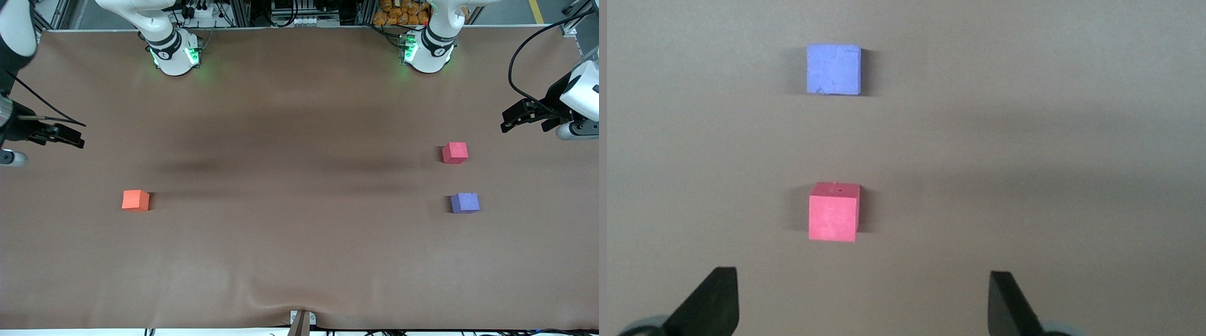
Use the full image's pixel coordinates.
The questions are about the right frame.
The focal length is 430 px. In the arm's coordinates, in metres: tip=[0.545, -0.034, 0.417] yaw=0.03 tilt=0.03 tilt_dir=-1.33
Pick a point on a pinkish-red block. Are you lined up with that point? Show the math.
Pinkish-red block: pixel (835, 212)
Where the gripper would land: (881, 143)
Error right in the picture: about -0.059 m
Error up in the picture: about -0.079 m
Picture right, in the arm's axes = (cos(yaw), sin(yaw)) = (cos(0.03), sin(0.03)) = (1.000, 0.030)
Picture up, in the arm's axes = (-sin(yaw), cos(yaw)) = (-0.030, 1.000)
Move = error right * picture right + error up * picture up = -0.059 * (1.000, 0.030) + (-0.079) * (-0.030, 1.000) = (-0.057, -0.081) m
Goal = tip + move = (0.545, -0.034) + (-0.057, -0.081) = (0.488, -0.115) m
Length of the move = sqrt((-0.057)^2 + (-0.081)^2) = 0.099 m
Lined up (within 0.02 m)? 0.099 >= 0.02, so no
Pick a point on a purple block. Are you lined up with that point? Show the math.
Purple block: pixel (832, 70)
Where the gripper would land: (881, 143)
Error right in the picture: about -0.055 m
Error up in the picture: about 0.098 m
Picture right, in the arm's axes = (cos(yaw), sin(yaw)) = (cos(0.03), sin(0.03)) = (1.000, 0.030)
Picture up, in the arm's axes = (-sin(yaw), cos(yaw)) = (-0.030, 1.000)
Move = error right * picture right + error up * picture up = -0.055 * (1.000, 0.030) + 0.098 * (-0.030, 1.000) = (-0.058, 0.096) m
Goal = tip + move = (0.545, -0.034) + (-0.058, 0.096) = (0.487, 0.062) m
Length of the move = sqrt((-0.058)^2 + 0.096^2) = 0.112 m
Lined up (within 0.02 m)? 0.112 >= 0.02, so no
